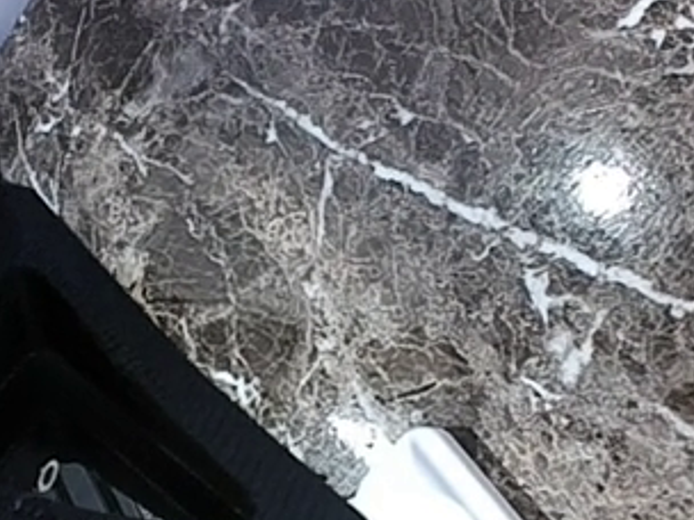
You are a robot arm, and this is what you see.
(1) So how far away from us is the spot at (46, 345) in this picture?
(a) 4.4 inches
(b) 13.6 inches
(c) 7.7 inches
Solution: (a) 4.4 inches
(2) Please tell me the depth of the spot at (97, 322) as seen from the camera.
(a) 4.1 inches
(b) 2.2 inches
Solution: (a) 4.1 inches
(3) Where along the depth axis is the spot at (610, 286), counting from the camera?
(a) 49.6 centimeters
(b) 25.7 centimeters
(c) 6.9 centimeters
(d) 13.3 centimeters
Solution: (b) 25.7 centimeters
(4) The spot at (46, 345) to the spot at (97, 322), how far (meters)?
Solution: 0.013 meters
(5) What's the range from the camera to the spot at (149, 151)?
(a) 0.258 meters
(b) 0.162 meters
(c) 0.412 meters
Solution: (c) 0.412 meters
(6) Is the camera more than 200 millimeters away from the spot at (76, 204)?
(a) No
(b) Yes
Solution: (b) Yes
